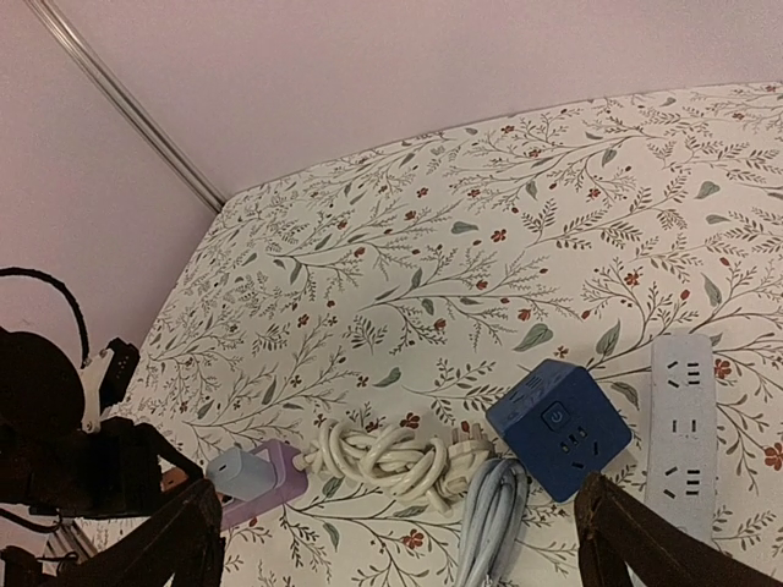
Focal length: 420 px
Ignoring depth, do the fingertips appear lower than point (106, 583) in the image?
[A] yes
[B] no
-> [B] no
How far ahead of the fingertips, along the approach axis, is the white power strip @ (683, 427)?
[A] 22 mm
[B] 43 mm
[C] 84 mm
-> [C] 84 mm
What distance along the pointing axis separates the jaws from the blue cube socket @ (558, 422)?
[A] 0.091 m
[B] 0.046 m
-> [A] 0.091 m
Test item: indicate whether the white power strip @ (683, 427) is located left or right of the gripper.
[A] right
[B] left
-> [A] right
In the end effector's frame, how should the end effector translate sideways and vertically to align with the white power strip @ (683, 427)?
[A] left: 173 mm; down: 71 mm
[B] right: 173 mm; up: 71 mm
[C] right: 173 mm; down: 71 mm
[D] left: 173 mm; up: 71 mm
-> [C] right: 173 mm; down: 71 mm
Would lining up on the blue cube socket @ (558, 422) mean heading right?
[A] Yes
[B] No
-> [A] Yes
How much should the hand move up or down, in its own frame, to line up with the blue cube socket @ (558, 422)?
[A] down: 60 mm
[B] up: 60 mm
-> [A] down: 60 mm
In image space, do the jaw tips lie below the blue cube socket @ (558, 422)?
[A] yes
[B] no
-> [A] yes
